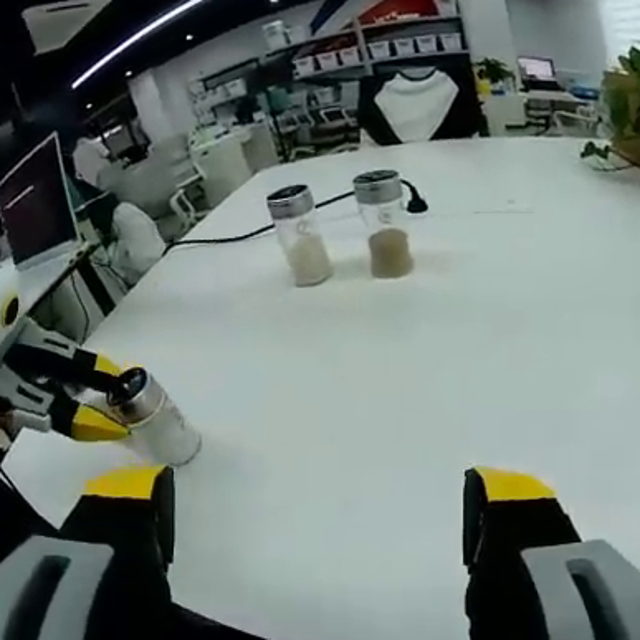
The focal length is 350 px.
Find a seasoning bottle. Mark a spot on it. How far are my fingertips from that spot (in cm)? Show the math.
Where the fingertips would meet: at (346, 459), depth ≈ 12.8 cm
Seasoning bottle: at (291, 205), depth ≈ 38.7 cm
Ahead = object depth − fingertip depth = 38.7 − 12.8 = 25.9 cm
Right of the fingertips ≈ -4.1 cm
Down from the fingertips ≈ -18.4 cm
Total distance = √(ahead² + right² + down²) = √(25.9² + (-4.1)² + (-18.4)²) = 32.0 cm
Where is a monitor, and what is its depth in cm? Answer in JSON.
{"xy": [33, 205], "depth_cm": 53.6}
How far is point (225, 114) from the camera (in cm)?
481.9
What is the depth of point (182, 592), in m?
0.18
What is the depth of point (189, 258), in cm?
64.8
